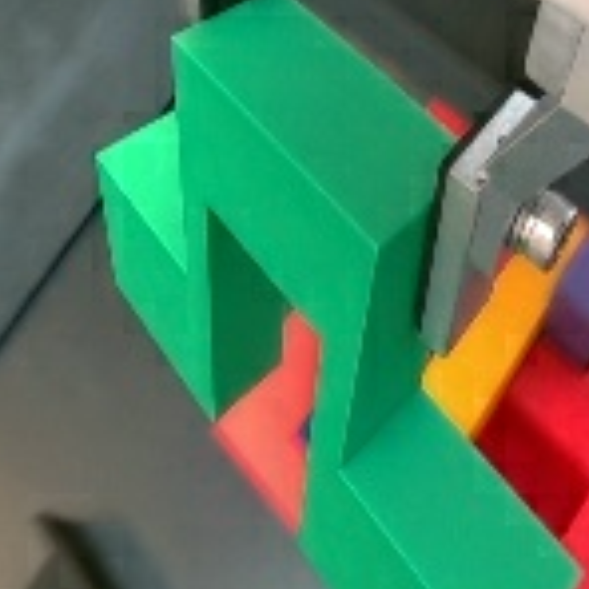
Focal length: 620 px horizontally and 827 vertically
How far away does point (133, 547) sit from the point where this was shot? 46.2 centimeters
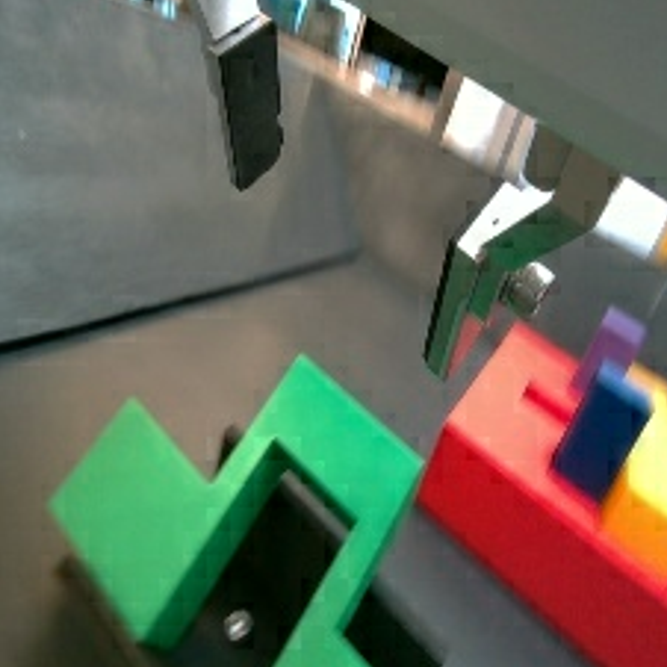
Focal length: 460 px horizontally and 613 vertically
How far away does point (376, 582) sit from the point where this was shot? 18.6 centimeters
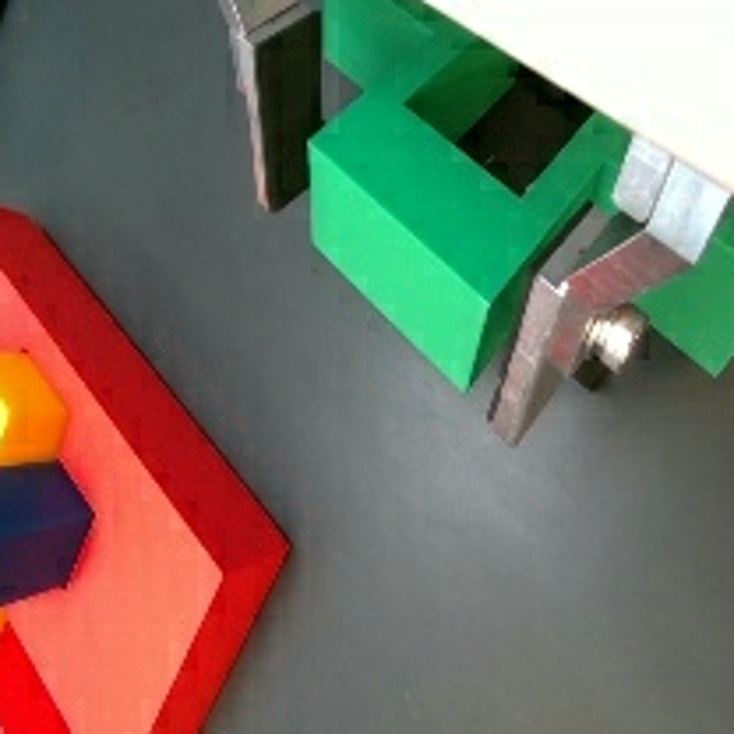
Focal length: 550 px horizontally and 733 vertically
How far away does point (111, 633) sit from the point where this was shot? 23.0 centimeters
